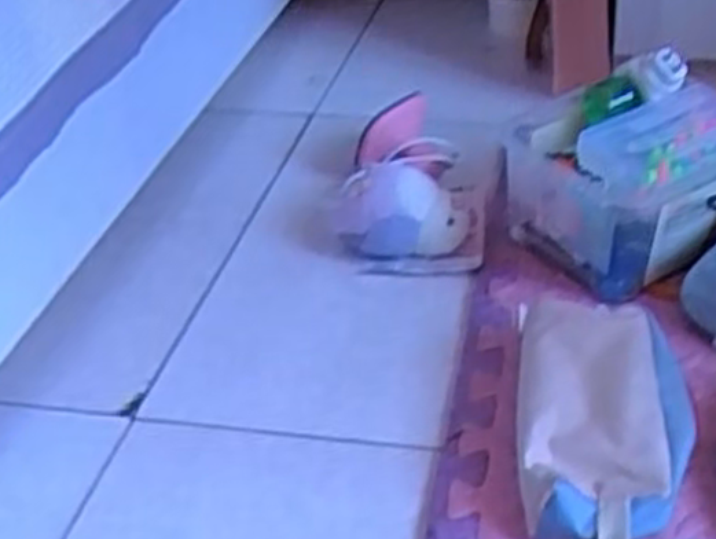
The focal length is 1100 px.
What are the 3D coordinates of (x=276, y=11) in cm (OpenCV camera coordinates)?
(-10.0, -31.9, 137.0)

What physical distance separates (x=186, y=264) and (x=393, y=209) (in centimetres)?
20.5

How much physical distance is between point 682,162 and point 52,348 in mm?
547

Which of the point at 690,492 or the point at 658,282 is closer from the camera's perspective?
the point at 690,492

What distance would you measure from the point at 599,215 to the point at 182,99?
18.42 inches

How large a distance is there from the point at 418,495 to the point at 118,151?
41.2 cm

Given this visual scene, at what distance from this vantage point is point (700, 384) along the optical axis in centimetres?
81.6

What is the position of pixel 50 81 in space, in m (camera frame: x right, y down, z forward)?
(-0.212, -0.130, 0.778)

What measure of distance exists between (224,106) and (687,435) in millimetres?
723

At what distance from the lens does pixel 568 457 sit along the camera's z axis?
0.714 m

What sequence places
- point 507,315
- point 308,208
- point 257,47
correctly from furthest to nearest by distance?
point 257,47, point 308,208, point 507,315

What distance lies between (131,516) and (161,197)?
417mm

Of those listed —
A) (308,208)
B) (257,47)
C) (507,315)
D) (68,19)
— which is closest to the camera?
(68,19)

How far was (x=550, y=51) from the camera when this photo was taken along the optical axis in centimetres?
123.4

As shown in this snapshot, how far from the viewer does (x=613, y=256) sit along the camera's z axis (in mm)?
882

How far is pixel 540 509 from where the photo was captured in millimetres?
674

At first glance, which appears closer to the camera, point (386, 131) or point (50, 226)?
point (50, 226)

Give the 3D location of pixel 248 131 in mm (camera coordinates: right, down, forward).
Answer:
(-126, -159, 1276)

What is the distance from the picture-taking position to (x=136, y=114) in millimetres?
978

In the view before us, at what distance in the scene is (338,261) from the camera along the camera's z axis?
1.006 meters

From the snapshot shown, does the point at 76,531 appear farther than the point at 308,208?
No

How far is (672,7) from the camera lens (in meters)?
1.174

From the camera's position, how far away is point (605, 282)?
89.3 centimetres
